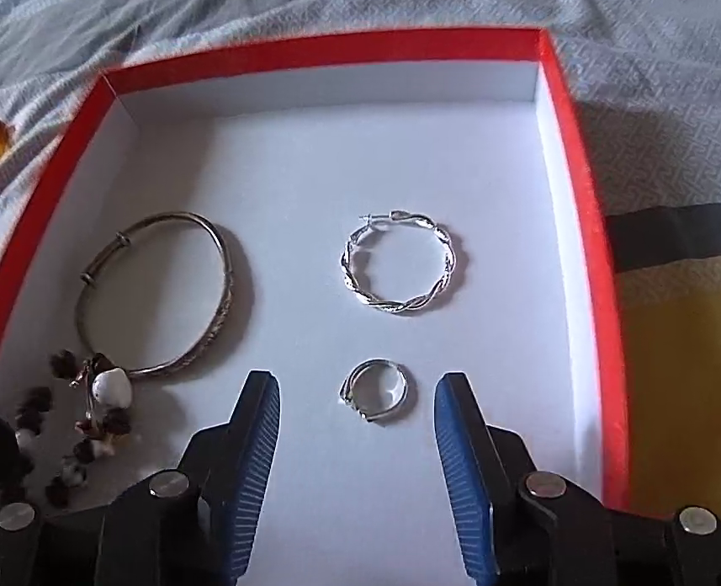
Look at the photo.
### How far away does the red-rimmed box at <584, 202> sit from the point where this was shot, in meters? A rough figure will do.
The red-rimmed box at <584, 202> sits about 0.14 meters away.

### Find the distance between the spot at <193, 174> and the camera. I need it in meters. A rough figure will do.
It's roughly 0.22 meters from the lens.

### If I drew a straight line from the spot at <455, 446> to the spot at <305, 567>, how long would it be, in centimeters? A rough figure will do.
About 7 centimeters, straight-line.

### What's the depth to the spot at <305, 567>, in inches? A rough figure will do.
Roughly 5 inches.

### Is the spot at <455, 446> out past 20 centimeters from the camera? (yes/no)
No

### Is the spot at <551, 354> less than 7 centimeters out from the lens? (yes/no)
No

